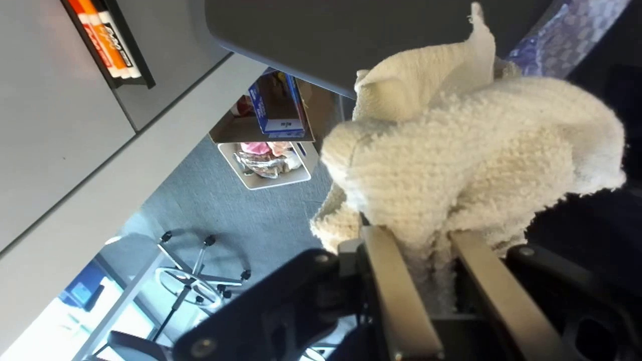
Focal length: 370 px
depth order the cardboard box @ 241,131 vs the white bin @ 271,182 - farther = the white bin
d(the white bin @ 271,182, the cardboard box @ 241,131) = 37.2 cm
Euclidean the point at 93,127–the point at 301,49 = 36.6 cm
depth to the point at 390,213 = 12.3 cm
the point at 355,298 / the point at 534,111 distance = 8.5 cm
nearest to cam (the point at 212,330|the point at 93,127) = the point at 212,330
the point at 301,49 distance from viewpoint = 62.4 cm
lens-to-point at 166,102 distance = 72.2 cm
